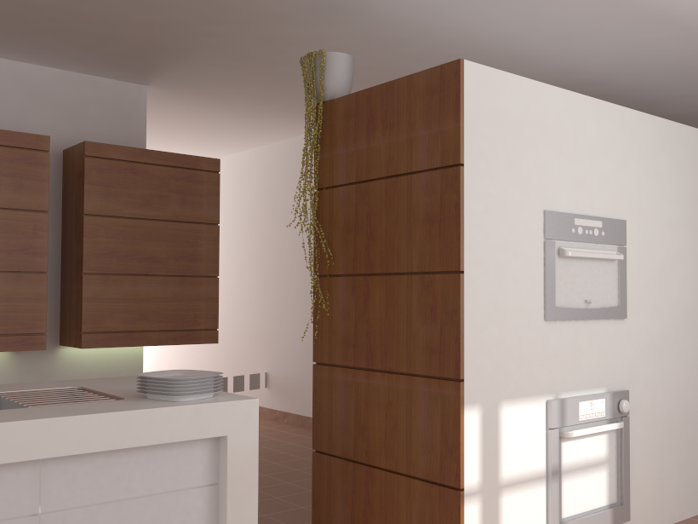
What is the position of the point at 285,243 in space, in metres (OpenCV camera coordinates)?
(-0.56, -0.17, 6.65)

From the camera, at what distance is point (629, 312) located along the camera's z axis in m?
3.55

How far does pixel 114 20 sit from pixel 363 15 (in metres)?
1.27

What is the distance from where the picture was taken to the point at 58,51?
4.28 meters

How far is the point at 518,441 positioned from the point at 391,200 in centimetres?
109

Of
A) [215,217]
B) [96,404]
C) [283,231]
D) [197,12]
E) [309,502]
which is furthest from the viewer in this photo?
[283,231]

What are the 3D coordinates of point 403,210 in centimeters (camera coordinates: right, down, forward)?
(22, -21, 305)

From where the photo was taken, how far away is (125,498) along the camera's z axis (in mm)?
2020

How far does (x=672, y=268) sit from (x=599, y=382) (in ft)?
2.73

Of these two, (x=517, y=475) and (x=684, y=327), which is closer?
(x=517, y=475)

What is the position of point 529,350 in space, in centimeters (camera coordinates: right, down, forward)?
(73, 36, 306)

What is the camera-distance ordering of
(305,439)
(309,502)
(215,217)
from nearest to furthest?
1. (309,502)
2. (215,217)
3. (305,439)

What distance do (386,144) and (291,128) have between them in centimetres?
323

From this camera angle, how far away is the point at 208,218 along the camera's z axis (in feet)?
15.9

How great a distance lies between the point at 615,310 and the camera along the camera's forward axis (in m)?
3.46

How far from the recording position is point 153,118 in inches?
233

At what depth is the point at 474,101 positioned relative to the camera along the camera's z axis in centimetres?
289

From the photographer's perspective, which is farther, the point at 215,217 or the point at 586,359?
the point at 215,217

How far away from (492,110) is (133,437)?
182cm

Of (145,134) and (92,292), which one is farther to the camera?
(145,134)

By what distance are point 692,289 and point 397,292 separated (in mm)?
1804

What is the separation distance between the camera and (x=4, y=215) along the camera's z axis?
4028 mm

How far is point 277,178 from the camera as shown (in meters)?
6.78
